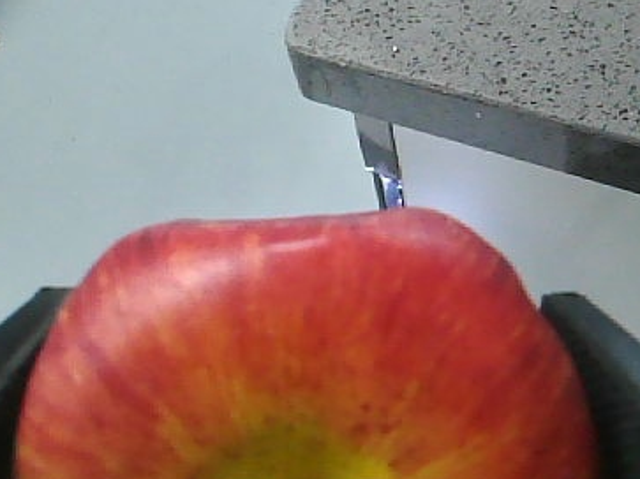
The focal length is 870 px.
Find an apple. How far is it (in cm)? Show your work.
Pixel: (311, 400)
Edges: (25, 397), (582, 397)
Size in pixels = 582 − 25 = 557 px
Physical size ≈ 5.7 cm
Depth = focal length × physical size ÷ size in pixels = 870 × 5.7 ÷ 557 = 8.9 cm
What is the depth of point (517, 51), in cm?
33.1
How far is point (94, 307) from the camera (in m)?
0.091
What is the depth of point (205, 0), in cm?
149.1
